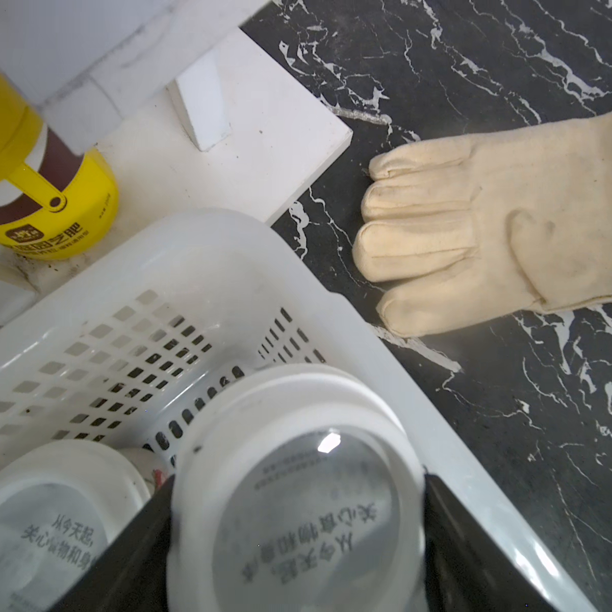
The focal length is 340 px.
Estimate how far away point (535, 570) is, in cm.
11.2
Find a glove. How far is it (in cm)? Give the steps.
Location: (529, 218)
Edge pixels: (504, 132), (535, 311)
Size in pixels = sqrt((535 - 504)^2 + (311 - 132)^2) = 182 px
Actual size: about 12.9 cm
Depth = focal length * actual size / size in pixels = 340 * 12.9 / 182 = 24.1 cm
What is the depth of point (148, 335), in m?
0.149
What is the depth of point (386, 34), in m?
0.279
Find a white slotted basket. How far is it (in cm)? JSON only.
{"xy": [202, 302], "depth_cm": 15.4}
